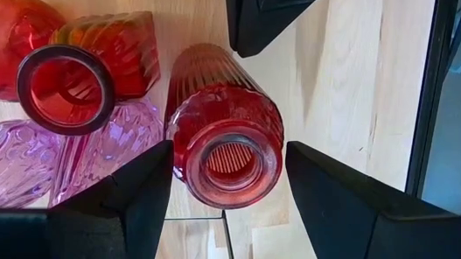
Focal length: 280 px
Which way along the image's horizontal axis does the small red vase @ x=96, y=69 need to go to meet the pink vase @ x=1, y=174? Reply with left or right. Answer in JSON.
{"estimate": "left"}
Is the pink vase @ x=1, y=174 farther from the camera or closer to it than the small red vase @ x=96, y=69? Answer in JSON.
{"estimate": "farther"}
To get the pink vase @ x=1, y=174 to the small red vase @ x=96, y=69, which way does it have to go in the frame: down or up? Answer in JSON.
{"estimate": "up"}
